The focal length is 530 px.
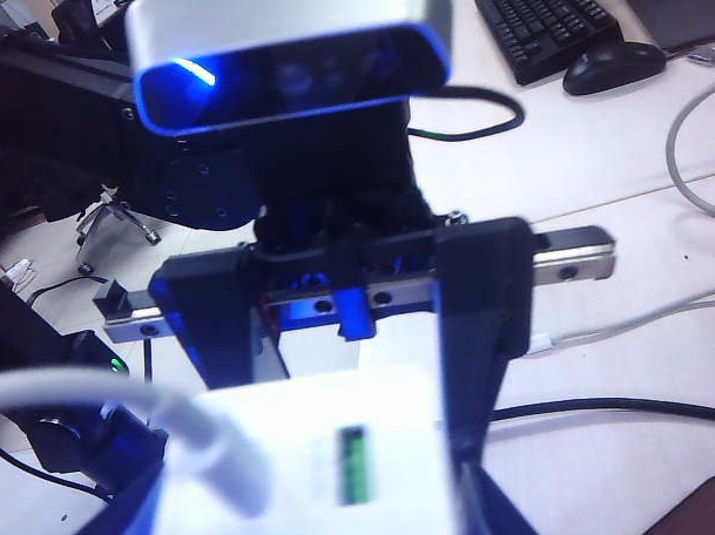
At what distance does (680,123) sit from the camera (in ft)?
1.75

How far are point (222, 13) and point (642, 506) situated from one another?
338 mm

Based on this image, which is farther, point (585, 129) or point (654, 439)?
point (585, 129)

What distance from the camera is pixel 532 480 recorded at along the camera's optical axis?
0.35 m

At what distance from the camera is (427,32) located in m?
0.12

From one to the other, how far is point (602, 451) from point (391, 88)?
0.30m

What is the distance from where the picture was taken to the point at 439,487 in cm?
8.2

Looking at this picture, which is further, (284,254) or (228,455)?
(284,254)

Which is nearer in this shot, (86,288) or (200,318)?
(200,318)

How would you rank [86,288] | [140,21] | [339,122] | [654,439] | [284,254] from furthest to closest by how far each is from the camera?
[86,288], [654,439], [284,254], [339,122], [140,21]

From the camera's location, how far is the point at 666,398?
1.147 ft

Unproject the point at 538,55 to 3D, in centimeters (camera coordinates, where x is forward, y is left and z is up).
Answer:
(70.5, -24.0, 28.2)

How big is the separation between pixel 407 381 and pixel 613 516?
29.2cm

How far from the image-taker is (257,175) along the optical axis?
0.18 meters

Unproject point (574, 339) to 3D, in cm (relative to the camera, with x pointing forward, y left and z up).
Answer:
(40.9, -16.7, -5.6)

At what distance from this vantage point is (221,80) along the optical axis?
12.7cm

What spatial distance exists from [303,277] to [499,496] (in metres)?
0.11

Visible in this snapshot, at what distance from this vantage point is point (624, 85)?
2.053ft

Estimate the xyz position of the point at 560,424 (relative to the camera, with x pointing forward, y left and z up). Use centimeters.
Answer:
(36.7, -14.0, -10.8)

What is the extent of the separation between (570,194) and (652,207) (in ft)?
0.26

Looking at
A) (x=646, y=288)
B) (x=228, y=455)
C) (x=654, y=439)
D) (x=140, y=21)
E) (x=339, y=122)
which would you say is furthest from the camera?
(x=646, y=288)

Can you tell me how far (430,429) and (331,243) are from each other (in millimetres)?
96

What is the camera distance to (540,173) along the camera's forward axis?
57.2 centimetres
